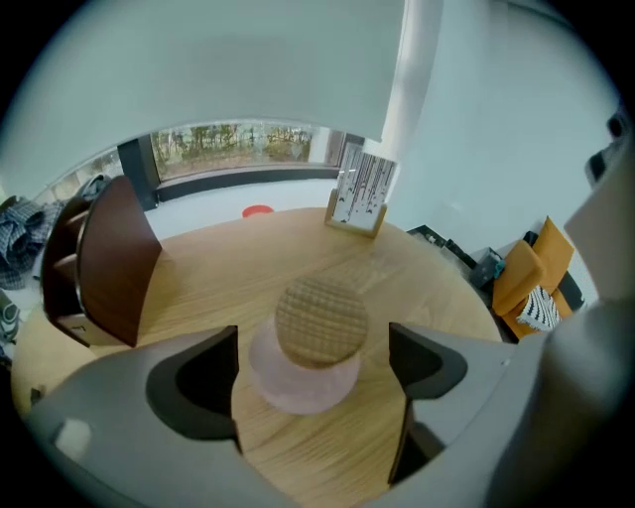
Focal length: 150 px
Query: If I drew a straight line from point [372, 316] to the round woven wooden lid located at [320, 319], how long would it be in centimeters? Roughly is fine.
Result: 6
Query: The round woven wooden lid located at [320, 319] is how far from the camera in centimeters? Roughly is fine.
Result: 15
Query: closer one? point [414, 273] / point [372, 316]
Result: point [372, 316]
Query: How much distance lies between point [443, 326] and point [194, 326], point to point in centimeters? Roughly is fine.
Result: 30
Query: distance from camera to point [370, 134] in centimeters? Roughly is fine.
Result: 49
Query: Along the camera's depth axis, how much farther is point [188, 165] than point [443, 326] in centimeters? Roughly is fine.
Result: 31
